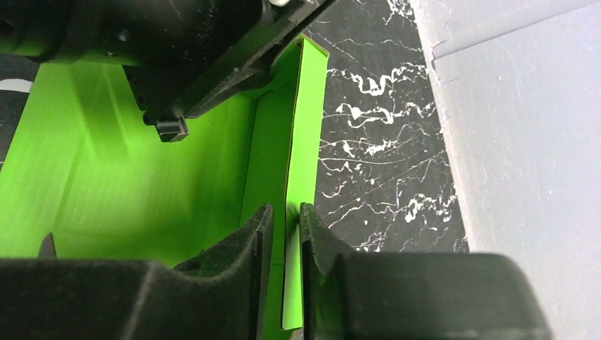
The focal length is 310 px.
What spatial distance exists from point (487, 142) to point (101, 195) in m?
0.548

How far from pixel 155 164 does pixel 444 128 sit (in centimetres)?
49.4

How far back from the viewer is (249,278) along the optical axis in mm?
76

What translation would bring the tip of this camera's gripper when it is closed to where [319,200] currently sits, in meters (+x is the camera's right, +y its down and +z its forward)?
(0.025, 0.007, 0.134)

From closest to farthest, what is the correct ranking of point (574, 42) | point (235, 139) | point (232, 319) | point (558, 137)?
point (232, 319)
point (235, 139)
point (574, 42)
point (558, 137)

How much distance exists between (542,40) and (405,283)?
56.4 cm

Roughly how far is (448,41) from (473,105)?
0.381 ft

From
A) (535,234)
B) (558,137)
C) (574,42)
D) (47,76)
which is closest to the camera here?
(47,76)

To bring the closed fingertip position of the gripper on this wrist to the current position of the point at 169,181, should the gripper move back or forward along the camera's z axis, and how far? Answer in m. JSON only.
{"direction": "forward", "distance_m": 0.036}

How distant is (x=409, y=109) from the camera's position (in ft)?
1.466

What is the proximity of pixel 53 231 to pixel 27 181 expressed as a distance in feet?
0.085

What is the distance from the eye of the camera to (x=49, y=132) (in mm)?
149

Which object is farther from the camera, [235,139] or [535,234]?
[535,234]

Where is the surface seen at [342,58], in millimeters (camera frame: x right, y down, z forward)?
(46, -127, 341)

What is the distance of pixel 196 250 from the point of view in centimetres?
19.1

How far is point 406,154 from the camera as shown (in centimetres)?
42.0

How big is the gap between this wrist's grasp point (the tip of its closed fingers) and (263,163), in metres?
0.063

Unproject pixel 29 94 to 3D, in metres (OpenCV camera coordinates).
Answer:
(-0.130, -0.038, 0.146)

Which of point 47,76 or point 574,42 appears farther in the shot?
point 574,42

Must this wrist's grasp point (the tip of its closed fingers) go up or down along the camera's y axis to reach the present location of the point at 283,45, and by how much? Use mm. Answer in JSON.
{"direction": "up", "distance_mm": 74}

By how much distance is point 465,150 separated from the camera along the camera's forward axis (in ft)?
1.754

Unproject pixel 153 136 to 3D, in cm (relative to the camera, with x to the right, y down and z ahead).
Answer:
(-8.8, -2.2, 18.3)

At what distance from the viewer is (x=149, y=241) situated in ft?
0.570

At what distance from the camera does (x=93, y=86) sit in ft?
0.538

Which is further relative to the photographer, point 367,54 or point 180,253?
point 367,54

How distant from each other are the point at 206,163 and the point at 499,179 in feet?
1.646

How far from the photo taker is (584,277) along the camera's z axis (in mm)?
466
